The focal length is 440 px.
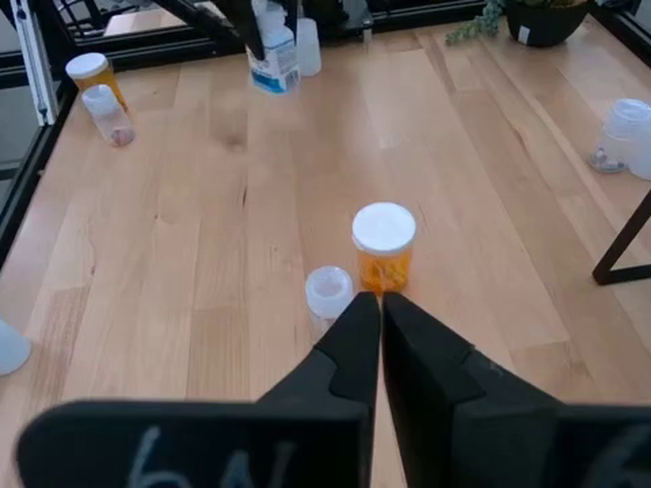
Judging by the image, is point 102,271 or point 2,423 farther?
point 102,271

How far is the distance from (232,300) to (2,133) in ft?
8.16

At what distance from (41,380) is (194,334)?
0.12 metres

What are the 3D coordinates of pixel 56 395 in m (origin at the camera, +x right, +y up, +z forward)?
(-0.202, -0.113, 0.330)

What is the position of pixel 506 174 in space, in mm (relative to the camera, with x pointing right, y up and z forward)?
(177, 68, 423)

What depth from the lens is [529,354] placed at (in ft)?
1.02

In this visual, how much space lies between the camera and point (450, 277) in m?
0.36

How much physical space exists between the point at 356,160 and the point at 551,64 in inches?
11.49

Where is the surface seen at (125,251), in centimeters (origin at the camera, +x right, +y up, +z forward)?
(-18.7, -0.7, 41.2)

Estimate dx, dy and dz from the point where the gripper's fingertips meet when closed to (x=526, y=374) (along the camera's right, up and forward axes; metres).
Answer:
(0.128, -0.074, 0.193)

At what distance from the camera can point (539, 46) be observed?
1.820 ft

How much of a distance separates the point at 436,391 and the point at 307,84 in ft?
1.77

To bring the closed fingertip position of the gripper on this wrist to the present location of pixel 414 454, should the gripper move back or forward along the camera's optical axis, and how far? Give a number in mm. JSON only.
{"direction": "back", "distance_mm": 30}

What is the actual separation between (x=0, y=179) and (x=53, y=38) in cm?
174.8

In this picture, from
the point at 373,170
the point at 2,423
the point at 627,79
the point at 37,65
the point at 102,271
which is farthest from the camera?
the point at 37,65

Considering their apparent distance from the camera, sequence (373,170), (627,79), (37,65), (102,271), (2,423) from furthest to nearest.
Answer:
(37,65)
(627,79)
(373,170)
(102,271)
(2,423)

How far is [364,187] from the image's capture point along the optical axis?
0.43 metres

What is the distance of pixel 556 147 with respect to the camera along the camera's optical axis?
43.9 centimetres

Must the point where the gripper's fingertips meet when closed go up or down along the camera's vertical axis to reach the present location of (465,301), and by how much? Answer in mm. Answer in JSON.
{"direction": "down", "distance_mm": 28}

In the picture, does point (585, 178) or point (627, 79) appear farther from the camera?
point (627, 79)

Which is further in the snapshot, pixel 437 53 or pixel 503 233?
pixel 437 53

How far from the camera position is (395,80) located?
1.780 ft

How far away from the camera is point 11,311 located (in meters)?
0.38

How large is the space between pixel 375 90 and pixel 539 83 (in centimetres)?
19.4

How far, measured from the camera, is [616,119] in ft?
1.23

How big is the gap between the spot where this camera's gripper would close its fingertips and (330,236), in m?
0.29

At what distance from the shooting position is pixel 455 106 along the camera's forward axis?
498mm
